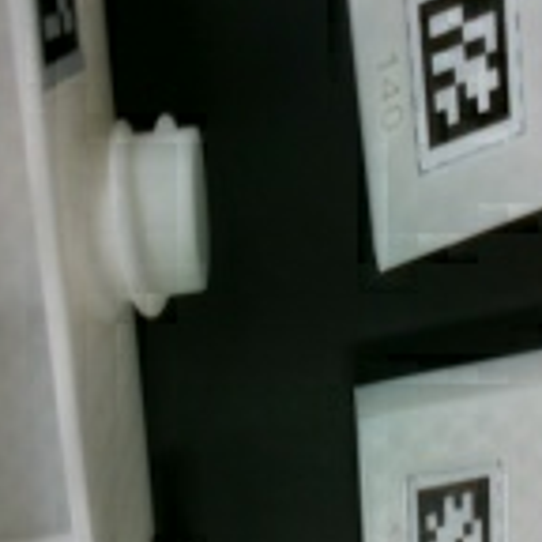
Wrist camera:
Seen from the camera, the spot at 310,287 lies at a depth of 6.4 in.
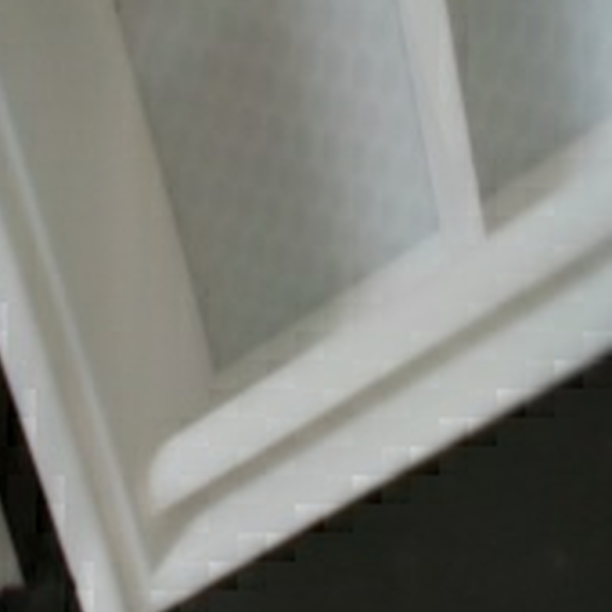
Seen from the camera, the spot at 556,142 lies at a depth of 5.3 in.
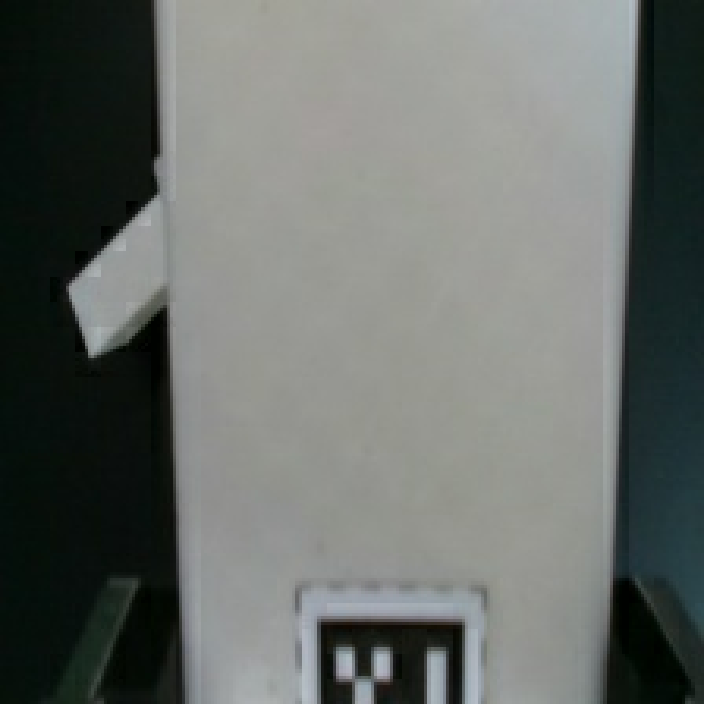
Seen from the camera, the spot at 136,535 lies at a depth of 10.1 in.
